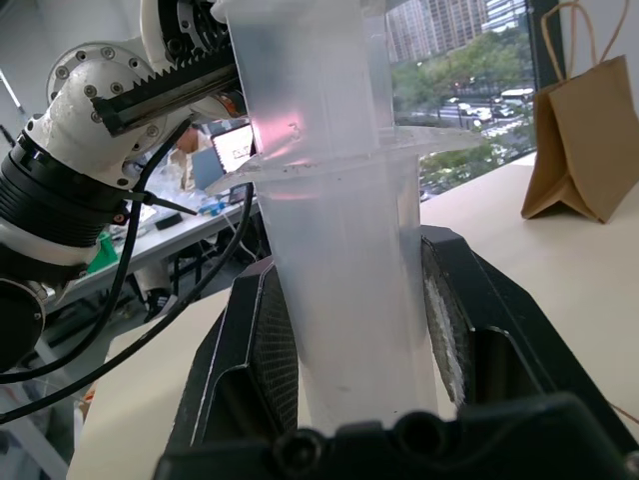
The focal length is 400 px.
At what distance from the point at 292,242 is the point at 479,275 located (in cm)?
3.6

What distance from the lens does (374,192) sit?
3.01 inches

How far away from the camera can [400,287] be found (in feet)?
0.273

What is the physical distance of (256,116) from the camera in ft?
0.260

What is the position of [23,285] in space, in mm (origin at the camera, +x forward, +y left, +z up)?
(217, 162, -26)

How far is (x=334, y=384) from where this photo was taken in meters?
0.090

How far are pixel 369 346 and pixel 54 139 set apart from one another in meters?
0.199

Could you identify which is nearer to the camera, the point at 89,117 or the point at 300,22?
the point at 300,22

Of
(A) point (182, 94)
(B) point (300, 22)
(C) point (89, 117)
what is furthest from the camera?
(C) point (89, 117)

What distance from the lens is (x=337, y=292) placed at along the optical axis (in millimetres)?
82

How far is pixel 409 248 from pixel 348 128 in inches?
1.10

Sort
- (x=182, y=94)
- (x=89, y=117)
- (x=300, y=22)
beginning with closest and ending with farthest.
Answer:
(x=300, y=22), (x=182, y=94), (x=89, y=117)

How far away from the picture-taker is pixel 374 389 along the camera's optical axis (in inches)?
3.49

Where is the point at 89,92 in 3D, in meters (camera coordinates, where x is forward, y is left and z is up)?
(0.185, 0.107, 0.070)

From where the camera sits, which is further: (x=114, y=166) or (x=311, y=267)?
(x=114, y=166)

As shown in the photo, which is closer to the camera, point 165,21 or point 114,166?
point 165,21

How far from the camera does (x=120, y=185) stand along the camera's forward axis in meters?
0.217

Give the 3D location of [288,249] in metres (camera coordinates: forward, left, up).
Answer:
(0.081, 0.005, -0.002)

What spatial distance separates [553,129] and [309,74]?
0.501 metres

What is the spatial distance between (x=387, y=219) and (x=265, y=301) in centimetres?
2.9

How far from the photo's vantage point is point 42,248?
0.215 m

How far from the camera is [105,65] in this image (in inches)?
7.23
